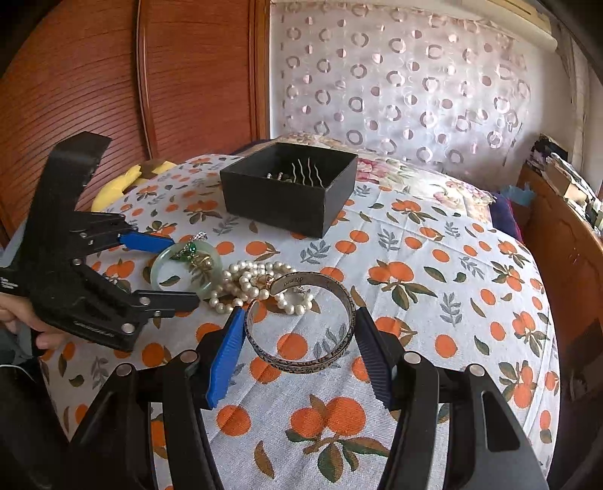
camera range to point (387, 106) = 1589 millimetres
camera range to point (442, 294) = 183 millimetres
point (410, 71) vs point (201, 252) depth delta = 1069 millimetres
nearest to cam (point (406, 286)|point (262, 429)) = point (262, 429)
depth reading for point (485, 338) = 143 millimetres
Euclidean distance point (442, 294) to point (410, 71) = 2031 millimetres
